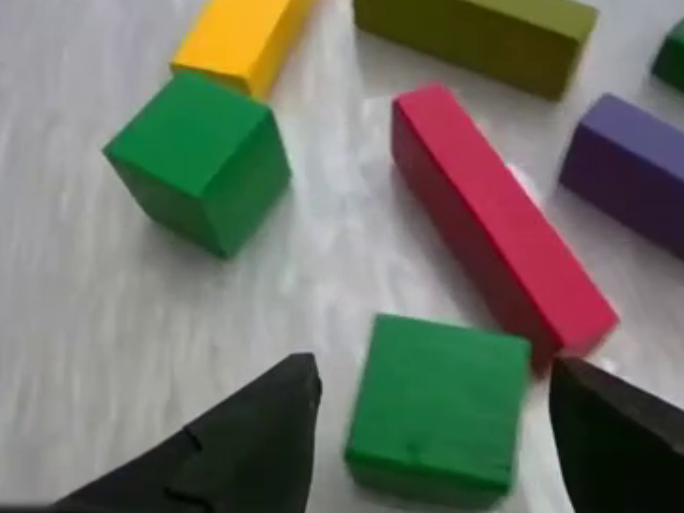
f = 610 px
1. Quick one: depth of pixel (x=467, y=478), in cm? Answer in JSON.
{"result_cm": 10.9}
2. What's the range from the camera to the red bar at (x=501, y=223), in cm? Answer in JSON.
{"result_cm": 13.8}
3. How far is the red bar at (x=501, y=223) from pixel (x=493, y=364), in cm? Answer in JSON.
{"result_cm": 3.5}
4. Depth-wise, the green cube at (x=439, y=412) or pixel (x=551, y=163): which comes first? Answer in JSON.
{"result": "green cube at (x=439, y=412)"}
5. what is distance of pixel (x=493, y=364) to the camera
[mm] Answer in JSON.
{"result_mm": 118}
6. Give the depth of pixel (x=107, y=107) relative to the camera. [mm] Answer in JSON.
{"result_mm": 206}
